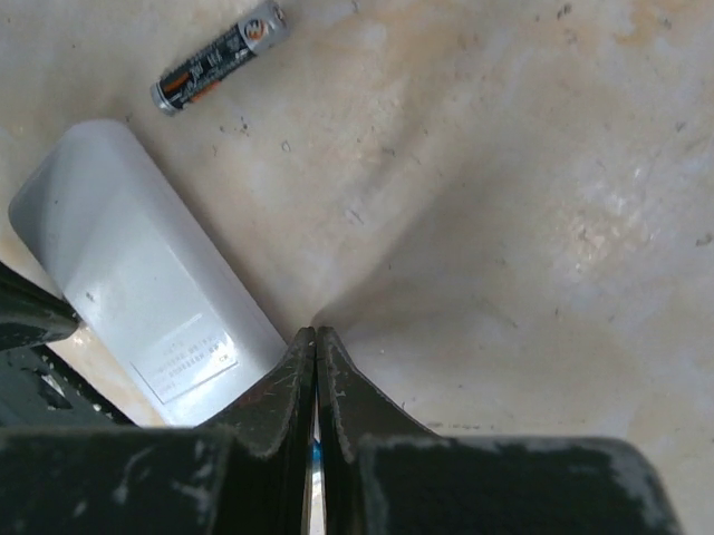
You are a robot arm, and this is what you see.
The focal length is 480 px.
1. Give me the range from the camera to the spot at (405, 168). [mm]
127mm
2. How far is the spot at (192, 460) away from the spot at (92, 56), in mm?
149mm
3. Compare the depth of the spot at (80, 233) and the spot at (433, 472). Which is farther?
the spot at (80, 233)
